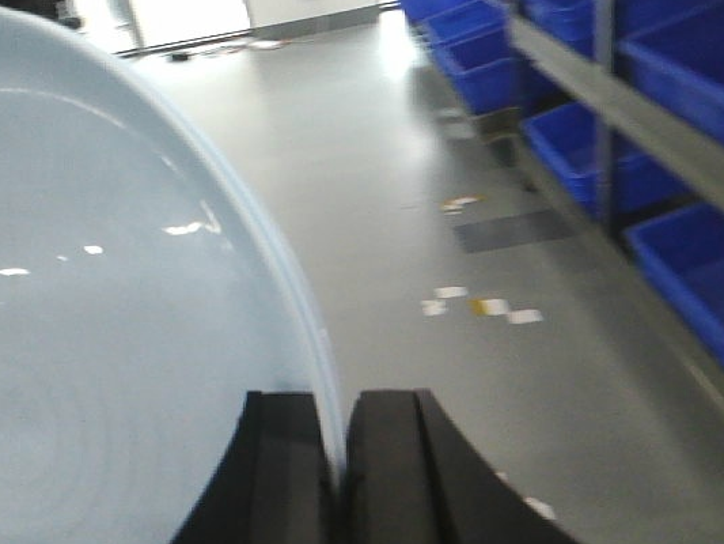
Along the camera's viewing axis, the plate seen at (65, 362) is 0.5 ft out.
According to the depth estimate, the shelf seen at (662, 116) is 3.9 ft from the camera.
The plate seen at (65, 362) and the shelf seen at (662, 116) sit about 4.0 ft from each other.
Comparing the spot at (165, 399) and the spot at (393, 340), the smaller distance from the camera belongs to the spot at (165, 399).
